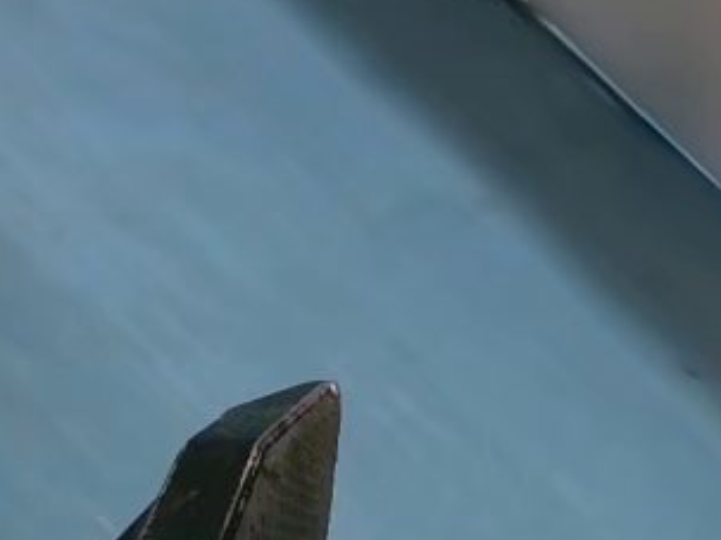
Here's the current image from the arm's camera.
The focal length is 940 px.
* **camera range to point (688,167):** 54.4 cm
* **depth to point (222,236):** 27.6 cm
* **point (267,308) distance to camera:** 26.3 cm
